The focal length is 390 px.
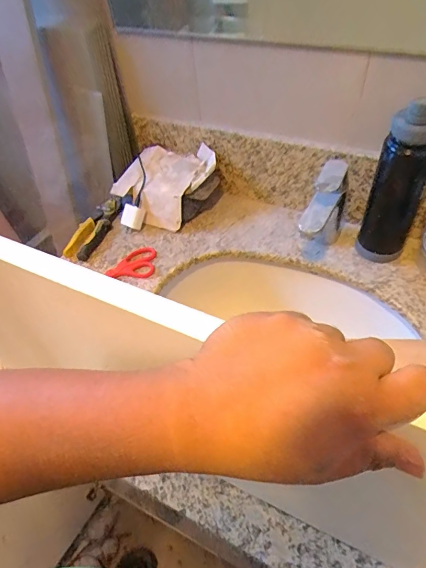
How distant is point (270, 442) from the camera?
0.19 meters

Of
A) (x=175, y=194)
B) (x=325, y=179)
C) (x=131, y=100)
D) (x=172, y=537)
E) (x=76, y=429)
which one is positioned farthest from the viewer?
(x=172, y=537)

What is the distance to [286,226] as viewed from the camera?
782mm

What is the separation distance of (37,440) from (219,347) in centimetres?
11.6

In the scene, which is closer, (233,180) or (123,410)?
(123,410)

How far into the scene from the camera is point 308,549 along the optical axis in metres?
0.42

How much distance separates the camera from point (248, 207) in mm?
838

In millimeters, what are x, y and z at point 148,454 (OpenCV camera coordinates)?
(-33, 89, 200)

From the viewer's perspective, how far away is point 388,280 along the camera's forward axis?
66.7 cm

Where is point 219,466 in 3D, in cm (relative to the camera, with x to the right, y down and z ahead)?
(0.3, 9.4, 19.8)

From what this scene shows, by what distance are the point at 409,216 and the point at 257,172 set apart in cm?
30.7

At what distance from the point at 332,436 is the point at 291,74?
0.84 meters

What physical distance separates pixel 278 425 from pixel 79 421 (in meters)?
0.11

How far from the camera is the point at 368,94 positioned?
2.079ft

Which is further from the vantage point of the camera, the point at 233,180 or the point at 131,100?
the point at 131,100

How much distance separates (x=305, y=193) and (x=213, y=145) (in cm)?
21.3

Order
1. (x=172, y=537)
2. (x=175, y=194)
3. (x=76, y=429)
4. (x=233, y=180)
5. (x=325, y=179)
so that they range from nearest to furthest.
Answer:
(x=76, y=429)
(x=325, y=179)
(x=175, y=194)
(x=233, y=180)
(x=172, y=537)

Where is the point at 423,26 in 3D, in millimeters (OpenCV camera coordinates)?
(564, -691, 1034)

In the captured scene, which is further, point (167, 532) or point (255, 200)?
point (167, 532)

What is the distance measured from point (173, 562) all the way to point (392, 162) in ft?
3.92

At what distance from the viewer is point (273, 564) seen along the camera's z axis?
42.0cm

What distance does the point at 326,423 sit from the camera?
18.9 centimetres

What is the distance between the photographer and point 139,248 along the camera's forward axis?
773 millimetres
